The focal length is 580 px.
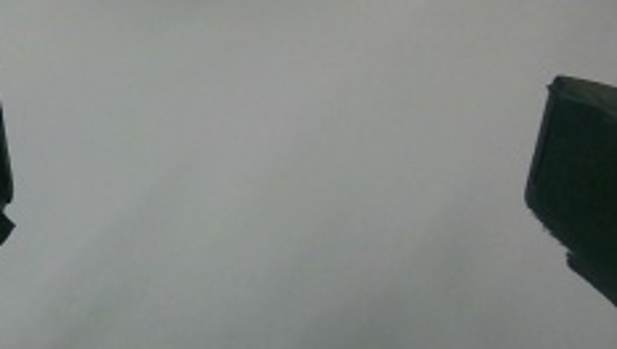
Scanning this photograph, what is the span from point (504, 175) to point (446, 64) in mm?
48

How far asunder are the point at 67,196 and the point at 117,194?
17mm

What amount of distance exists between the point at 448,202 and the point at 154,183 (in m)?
0.087

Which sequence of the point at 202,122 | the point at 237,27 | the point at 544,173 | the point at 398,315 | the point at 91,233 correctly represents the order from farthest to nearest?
1. the point at 237,27
2. the point at 202,122
3. the point at 91,233
4. the point at 398,315
5. the point at 544,173

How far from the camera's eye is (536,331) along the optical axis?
14.0 centimetres

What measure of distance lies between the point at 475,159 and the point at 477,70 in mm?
38

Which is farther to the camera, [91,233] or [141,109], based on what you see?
[141,109]

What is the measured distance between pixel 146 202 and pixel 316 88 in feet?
0.225

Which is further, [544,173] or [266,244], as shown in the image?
[266,244]

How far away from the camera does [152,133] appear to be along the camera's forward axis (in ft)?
0.626

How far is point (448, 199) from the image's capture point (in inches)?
6.47

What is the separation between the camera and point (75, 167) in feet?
0.605

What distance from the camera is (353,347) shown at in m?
0.141

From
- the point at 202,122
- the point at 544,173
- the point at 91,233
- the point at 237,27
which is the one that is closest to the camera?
the point at 544,173

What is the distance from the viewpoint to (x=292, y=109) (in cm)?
19.2

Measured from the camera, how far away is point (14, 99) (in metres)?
0.210

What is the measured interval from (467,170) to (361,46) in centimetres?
6.4

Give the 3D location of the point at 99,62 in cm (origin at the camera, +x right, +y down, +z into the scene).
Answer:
(-8.4, -4.5, 21.8)

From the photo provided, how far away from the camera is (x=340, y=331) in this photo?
0.470 feet

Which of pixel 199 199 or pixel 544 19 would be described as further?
pixel 544 19

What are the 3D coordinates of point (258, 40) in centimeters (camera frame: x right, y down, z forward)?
(-1.9, -5.1, 21.6)

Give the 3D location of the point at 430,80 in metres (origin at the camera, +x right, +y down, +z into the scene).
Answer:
(0.039, -0.031, 0.194)

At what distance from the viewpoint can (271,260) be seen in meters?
0.157
